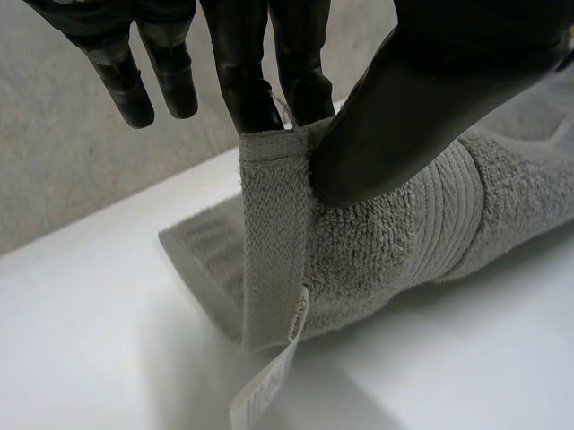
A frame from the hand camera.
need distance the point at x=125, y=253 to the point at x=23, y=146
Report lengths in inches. 12.6 inches
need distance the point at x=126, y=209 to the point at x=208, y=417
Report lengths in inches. 18.6 inches
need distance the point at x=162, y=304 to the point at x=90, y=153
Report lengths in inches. 17.4 inches
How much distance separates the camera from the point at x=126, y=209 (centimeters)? 58.0 centimeters
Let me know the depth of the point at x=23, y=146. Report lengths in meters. 0.557 meters
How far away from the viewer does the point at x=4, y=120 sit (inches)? 21.1 inches
